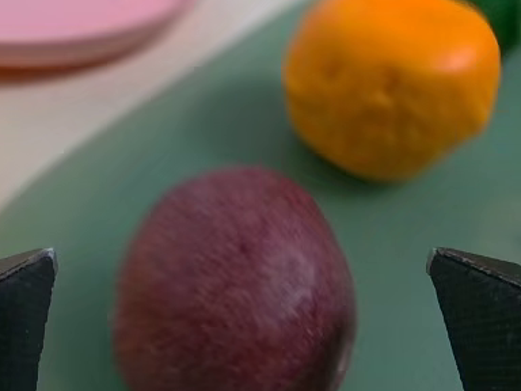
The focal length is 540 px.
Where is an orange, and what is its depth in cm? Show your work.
Location: (394, 63)
Endpoints: (283, 79), (498, 84)
Span in pixels = √((498 - 283)² + (84 - 79)²) = 215 px
True span ≈ 6.9 cm
Depth = focal length · true span / span in pixels = 540 · 6.9 / 215 = 17.3 cm
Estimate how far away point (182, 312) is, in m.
0.105
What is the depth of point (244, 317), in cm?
10.4
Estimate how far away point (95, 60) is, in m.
0.245
